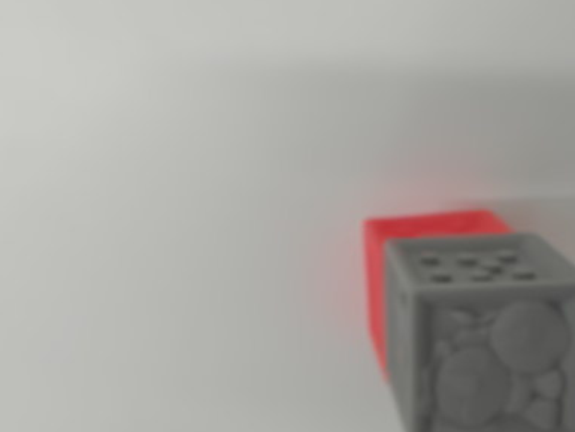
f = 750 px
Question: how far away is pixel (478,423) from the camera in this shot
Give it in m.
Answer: Approximately 0.232 m.

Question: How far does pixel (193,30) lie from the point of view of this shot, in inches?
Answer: Approximately 12.0 in.

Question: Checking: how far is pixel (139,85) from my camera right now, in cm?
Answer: Approximately 31.1 cm.

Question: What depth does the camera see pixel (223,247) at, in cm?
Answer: Approximately 32.7 cm.

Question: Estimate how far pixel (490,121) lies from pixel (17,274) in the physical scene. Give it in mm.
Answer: Approximately 212 mm.

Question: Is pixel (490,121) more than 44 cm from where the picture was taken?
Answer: Nope.

